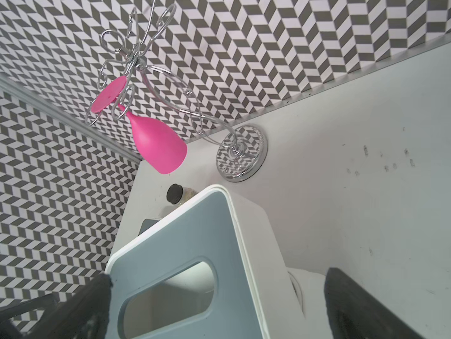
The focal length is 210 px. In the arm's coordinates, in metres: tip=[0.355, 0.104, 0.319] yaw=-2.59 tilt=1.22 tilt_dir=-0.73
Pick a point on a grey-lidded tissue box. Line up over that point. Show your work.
Grey-lidded tissue box: at (197, 244)
Where the gripper would land: (344, 321)
Offset right in the image: about -0.052 m
Offset up in the image: about 0.040 m
Image right, in the arm's axes = (cos(yaw), sin(yaw)) = (cos(-2.59), sin(-2.59)) = (-0.852, -0.524)
Image up, in the arm's axes = (-sin(yaw), cos(yaw)) = (0.524, -0.852)
Move = offset right * image right + offset up * image up = -0.052 * (-0.852, -0.524) + 0.040 * (0.524, -0.852) = (0.065, -0.007) m
New position = tip + move = (0.355, 0.104) + (0.065, -0.007) = (0.420, 0.097) m
Distance to move = sqrt(0.065^2 + (-0.007)^2) = 0.065 m
Already lined up (within 0.02 m)? 0.065 >= 0.02, so no
